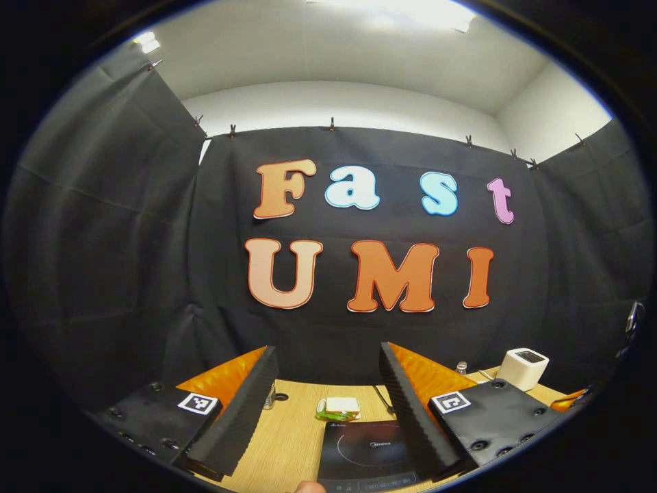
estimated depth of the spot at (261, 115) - 108.2 cm
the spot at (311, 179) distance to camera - 90.7 cm
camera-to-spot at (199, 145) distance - 87.3 cm
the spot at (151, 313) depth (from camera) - 52.2 cm
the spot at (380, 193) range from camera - 87.3 cm
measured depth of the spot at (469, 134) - 107.7 cm
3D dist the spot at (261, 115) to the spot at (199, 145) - 46.3 cm
